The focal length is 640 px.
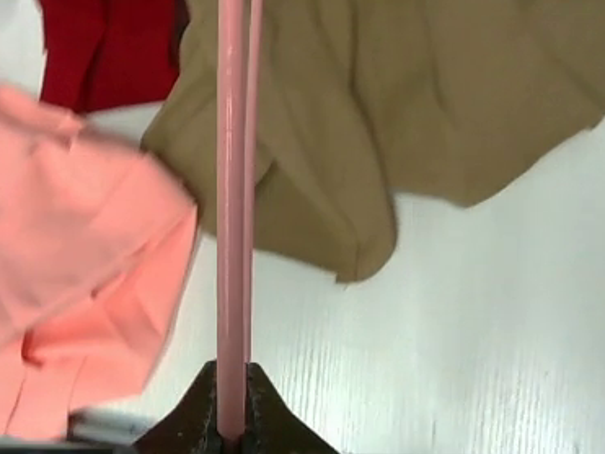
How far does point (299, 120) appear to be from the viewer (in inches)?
17.13

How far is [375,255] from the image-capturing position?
461mm

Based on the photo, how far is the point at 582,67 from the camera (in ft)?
1.50

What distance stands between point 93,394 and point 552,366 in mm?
337

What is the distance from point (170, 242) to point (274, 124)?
0.406ft

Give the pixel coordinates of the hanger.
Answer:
(232,106)

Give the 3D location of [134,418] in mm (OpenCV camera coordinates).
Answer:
(-132, 151, 485)

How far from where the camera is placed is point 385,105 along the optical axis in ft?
1.49

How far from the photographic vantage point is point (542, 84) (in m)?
0.46

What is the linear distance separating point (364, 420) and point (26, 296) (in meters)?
0.26

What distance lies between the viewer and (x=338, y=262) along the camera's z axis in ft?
1.54

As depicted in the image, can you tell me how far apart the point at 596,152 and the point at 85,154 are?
36.5 cm

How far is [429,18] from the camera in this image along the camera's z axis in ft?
1.49

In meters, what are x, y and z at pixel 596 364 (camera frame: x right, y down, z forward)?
(0.193, 0.092, 0.437)

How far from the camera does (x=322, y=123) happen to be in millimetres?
438
